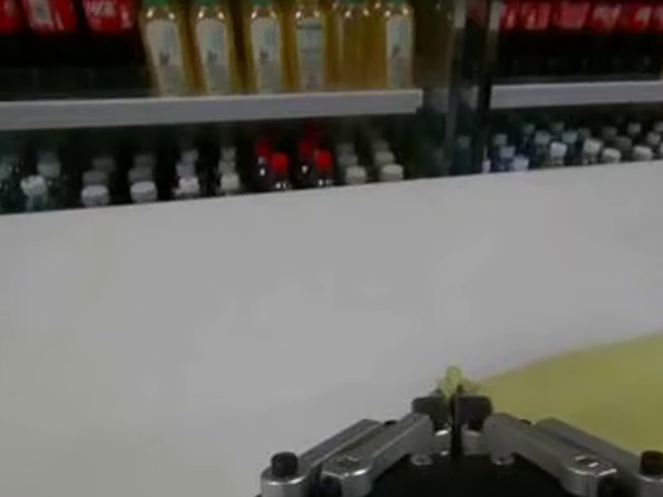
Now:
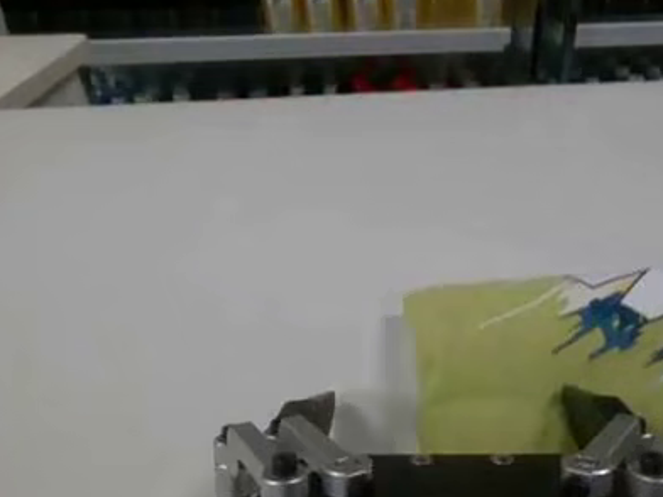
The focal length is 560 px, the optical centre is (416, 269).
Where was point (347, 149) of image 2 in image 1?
[290, 270]
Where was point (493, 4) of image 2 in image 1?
[403, 66]
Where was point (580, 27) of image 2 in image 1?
[494, 89]
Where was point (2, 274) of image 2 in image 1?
out of view
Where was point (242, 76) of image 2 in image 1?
[125, 142]
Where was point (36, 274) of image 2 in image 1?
out of view
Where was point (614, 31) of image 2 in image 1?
[523, 93]
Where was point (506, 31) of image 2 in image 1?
[418, 92]
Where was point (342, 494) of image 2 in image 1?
moved
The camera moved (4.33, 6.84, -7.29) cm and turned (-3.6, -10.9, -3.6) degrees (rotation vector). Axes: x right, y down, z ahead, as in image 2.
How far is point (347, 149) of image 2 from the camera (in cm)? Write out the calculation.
Match in image 1: (290, 270)
Lens distortion: small
Without the rotation = (290, 270) rotated by (3.6, 10.9, 3.6) degrees = (400, 231)
Parallax in y = 231 - 149 = 82 px
Pixels from centre = 231 - 269 = -38 px
Depth = (focal length * move down - pixels from centre * move ahead) / parallax = (560 * 6.84 - (-38) * (-7.29)) / 82 = (3830.4 - 277.02) / 82 = 3553.38 / 82 = 43.3 cm
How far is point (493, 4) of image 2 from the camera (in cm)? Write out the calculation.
Match in image 1: (403, 66)
Lens distortion: small
Without the rotation = (403, 66) rotated by (3.6, 10.9, 3.6) degrees = (526, 24)
Parallax in x = 526 - 493 = 33 px
Pixels from centre = 526 - 416 = 110 px
Depth = (focal length * move right - pixels from centre * move ahead) / parallax = (560 * 4.33 - 110 * (-7.29)) / 33 = (2424.8 - (-801.9)) / 33 = 3226.7 / 33 = 97.8 cm
